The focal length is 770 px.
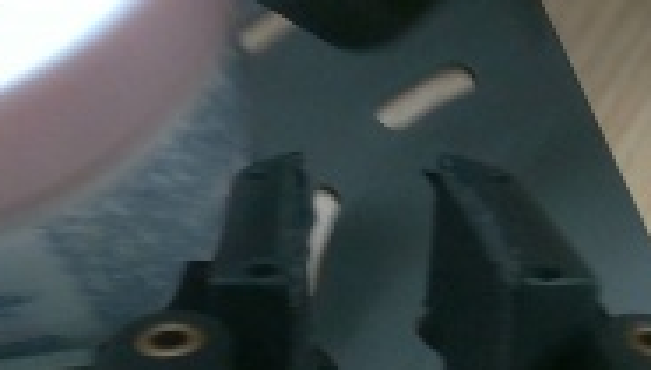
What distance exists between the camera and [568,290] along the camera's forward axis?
0.233 feet

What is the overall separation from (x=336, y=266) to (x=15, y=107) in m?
0.078

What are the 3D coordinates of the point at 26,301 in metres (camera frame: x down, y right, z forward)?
(0.017, -0.045, 0.112)

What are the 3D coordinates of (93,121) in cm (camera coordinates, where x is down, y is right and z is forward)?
(-0.8, -3.0, 9.7)

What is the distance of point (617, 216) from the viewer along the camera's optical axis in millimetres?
156

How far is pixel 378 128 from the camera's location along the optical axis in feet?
0.557

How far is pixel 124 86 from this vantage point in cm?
9.8

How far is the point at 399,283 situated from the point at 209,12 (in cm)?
6.7

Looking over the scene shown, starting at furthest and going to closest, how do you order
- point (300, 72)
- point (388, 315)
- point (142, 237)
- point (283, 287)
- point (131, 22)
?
point (300, 72) > point (388, 315) > point (142, 237) > point (131, 22) > point (283, 287)

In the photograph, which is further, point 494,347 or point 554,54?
point 554,54

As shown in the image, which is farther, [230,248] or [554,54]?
[554,54]

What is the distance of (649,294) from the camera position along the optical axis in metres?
0.146

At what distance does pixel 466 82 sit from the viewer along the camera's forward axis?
17.7 centimetres

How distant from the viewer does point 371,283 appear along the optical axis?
0.149 m

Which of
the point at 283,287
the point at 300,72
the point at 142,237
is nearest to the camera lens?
the point at 283,287

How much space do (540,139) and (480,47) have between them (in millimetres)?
29

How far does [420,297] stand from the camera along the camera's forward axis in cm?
14.7

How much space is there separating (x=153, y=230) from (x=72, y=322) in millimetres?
20

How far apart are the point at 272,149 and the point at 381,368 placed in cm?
5.4

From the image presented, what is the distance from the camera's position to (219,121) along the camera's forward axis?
12.3cm

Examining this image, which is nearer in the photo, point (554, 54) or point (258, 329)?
point (258, 329)

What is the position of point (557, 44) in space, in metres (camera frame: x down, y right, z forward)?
(-0.033, 0.054, 0.181)

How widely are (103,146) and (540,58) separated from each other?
0.114m
